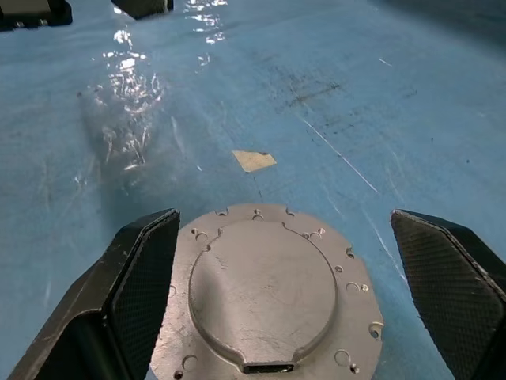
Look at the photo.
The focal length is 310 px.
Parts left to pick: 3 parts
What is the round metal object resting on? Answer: A blue surface
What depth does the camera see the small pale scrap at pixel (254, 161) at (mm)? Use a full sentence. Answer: The scene depth at the small pale scrap at pixel (254, 161) is 240 mm.
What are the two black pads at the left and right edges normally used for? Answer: They are gripper fingers, used for grasping and holding objects.
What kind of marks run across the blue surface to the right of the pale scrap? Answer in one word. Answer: Scratches
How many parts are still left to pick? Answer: 3 parts
